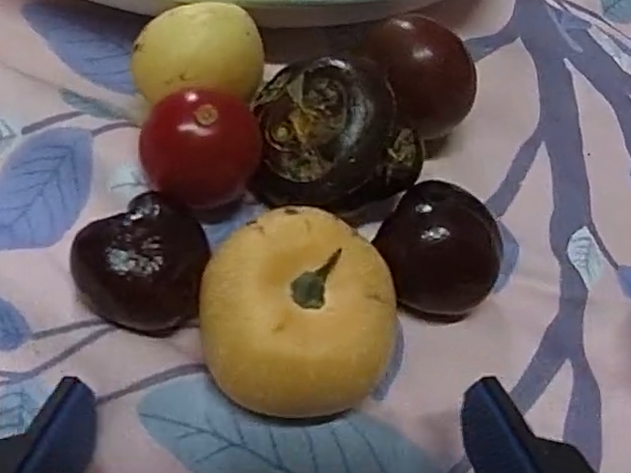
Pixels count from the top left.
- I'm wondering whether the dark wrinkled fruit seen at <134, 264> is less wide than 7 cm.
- Yes.
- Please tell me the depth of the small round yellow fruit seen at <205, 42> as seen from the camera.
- ~15.2 cm.
